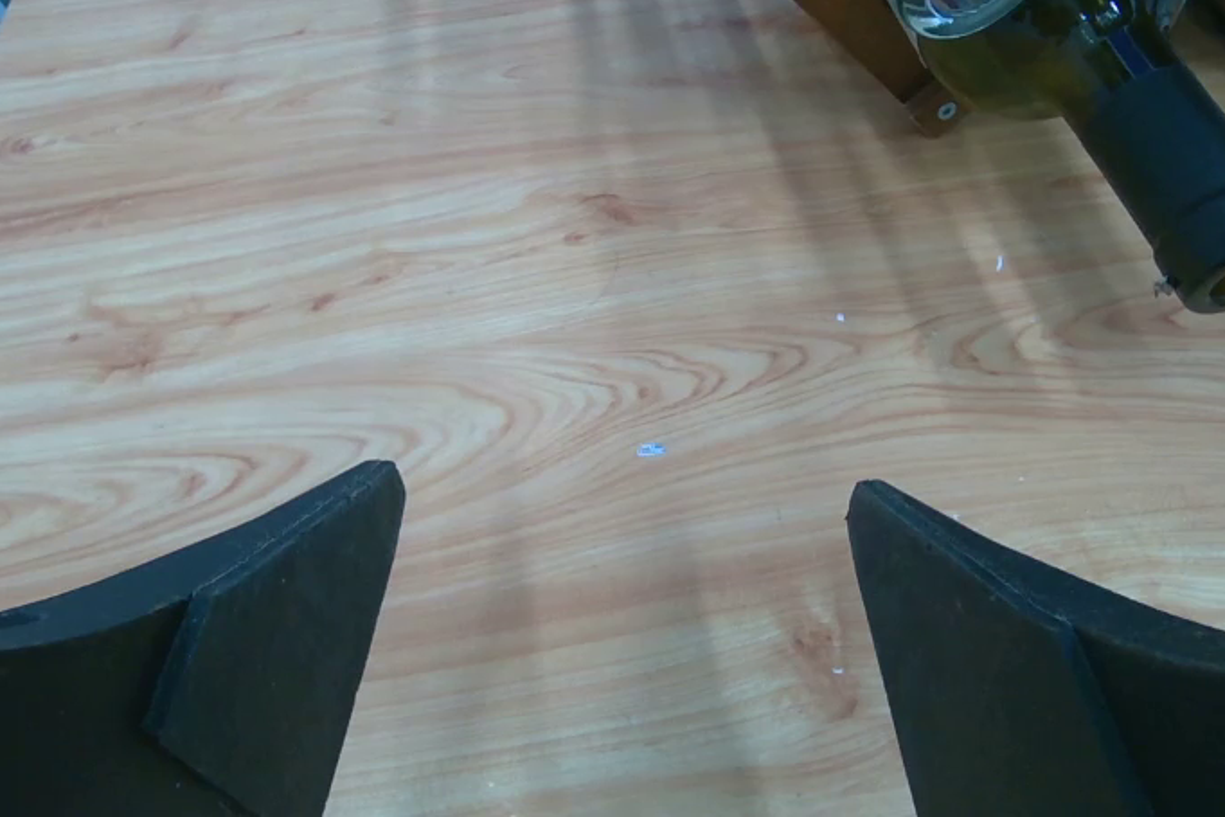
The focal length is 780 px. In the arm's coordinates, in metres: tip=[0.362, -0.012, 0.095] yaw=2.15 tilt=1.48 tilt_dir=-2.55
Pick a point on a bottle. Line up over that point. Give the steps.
Bottle: pixel (1037, 26)
Spot straight below the gripper: (649, 627)
Gap right in the picture ≈ 0.111 m
Gap up in the picture ≈ 0.134 m
Picture right, in the arm's axes = (cos(yaw), sin(yaw)) = (cos(2.15), sin(2.15)) = (-0.547, 0.837)
Picture up, in the arm's axes = (-sin(yaw), cos(yaw)) = (-0.837, -0.547)
Move = gap right · picture right + gap up · picture up = 0.111 · (-0.547, 0.837) + 0.134 · (-0.837, -0.547) = (-0.173, 0.020) m
Goal = tip + move = (0.362, -0.012) + (-0.173, 0.020) = (0.189, 0.008) m
Length of the move = √((-0.173)² + 0.020²) = 0.174 m
Lined up before moving (within 0.02 m)? 0.174 ≥ 0.02, so no
